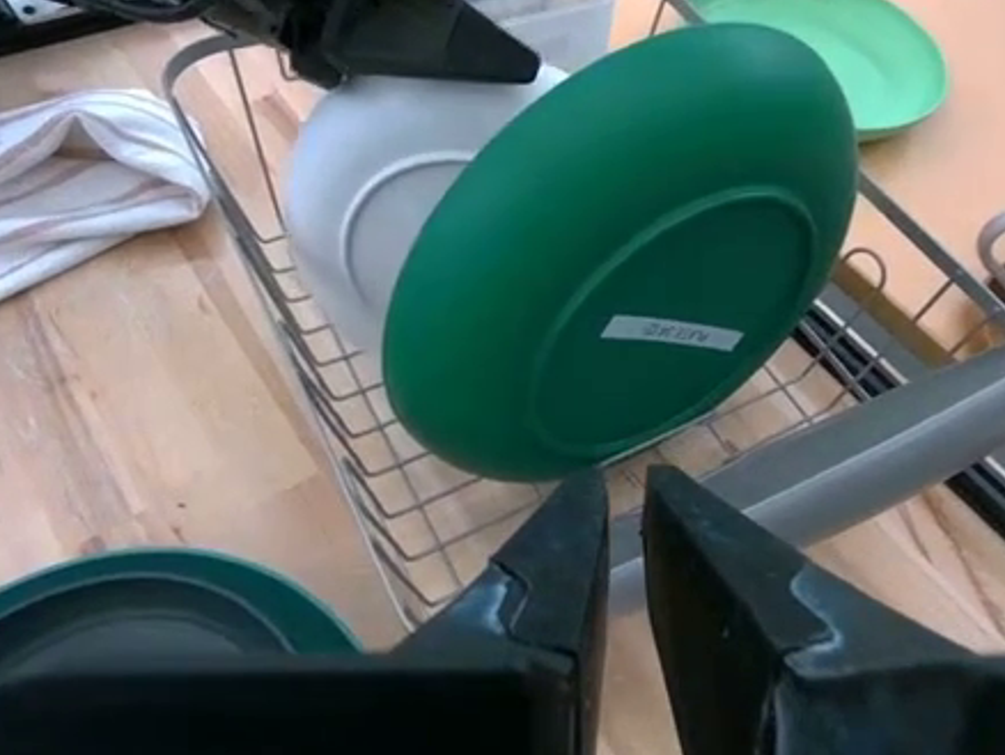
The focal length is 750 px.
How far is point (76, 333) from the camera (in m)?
0.471
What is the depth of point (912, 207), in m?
0.632
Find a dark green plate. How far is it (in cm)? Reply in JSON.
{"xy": [113, 606], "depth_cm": 34.7}
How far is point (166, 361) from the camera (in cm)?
46.7
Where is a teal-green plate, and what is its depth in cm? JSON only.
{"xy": [629, 242], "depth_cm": 27.1}
